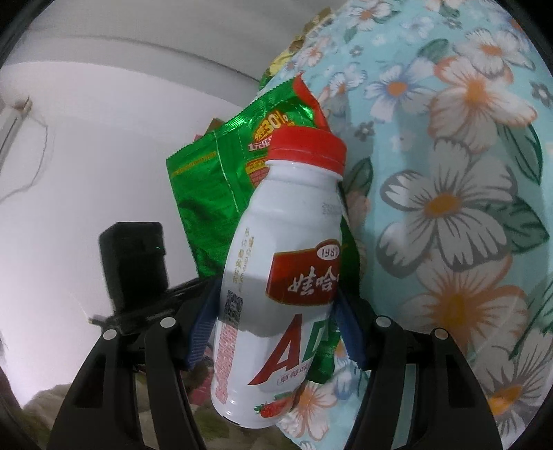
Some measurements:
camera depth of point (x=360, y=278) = 0.114 m
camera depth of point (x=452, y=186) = 0.076 m
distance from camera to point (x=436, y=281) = 0.075 m
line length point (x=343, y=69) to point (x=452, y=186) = 0.188 m
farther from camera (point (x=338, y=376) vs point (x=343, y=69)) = point (x=343, y=69)
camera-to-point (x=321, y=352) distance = 0.118 m
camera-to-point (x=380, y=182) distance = 0.119 m
